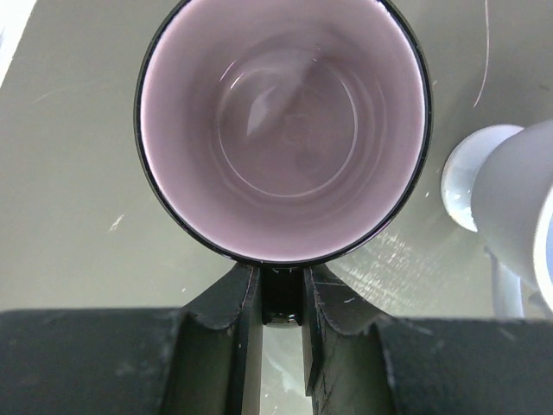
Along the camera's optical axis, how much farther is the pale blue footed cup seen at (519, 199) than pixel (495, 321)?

8.7 centimetres

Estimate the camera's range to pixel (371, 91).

11.8 centimetres

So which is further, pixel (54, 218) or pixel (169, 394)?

pixel (54, 218)

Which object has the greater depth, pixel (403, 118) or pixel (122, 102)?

pixel (122, 102)

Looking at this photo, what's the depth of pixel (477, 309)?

22.1 centimetres

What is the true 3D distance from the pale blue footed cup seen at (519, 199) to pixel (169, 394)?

13.2 centimetres

